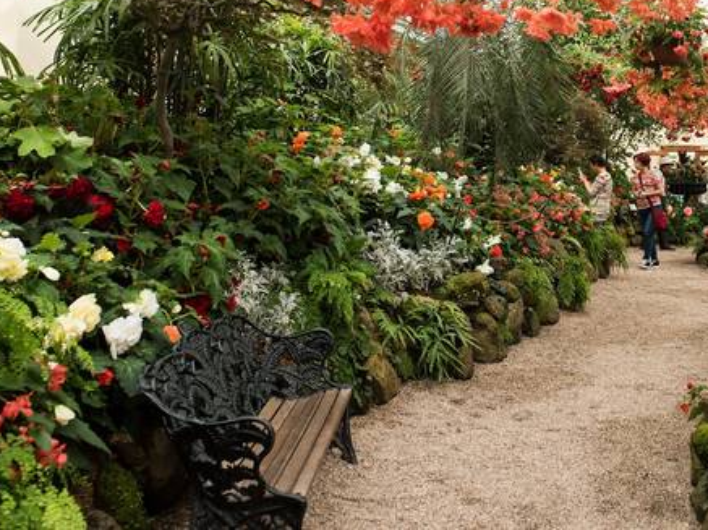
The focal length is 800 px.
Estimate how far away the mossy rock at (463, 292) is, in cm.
498.8
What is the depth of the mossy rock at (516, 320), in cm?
537.9
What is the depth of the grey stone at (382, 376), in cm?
388.5
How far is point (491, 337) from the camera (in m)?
4.895
